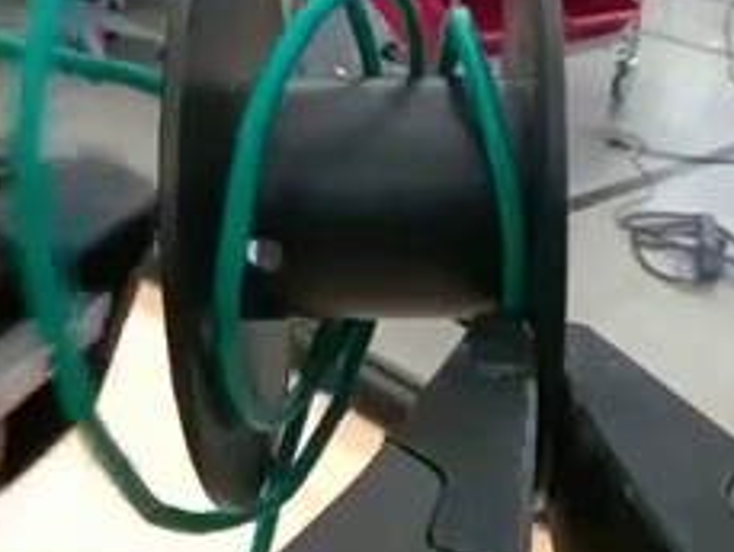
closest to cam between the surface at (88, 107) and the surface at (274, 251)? the surface at (274, 251)
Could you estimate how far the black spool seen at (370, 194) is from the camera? 0.12 metres
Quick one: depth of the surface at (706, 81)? 4.25 metres
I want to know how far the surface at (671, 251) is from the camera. 2.62 metres
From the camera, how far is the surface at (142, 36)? 3.70 metres
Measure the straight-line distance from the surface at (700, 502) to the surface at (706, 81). 4.50 metres
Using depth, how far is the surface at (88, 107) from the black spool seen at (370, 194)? 3.28 metres
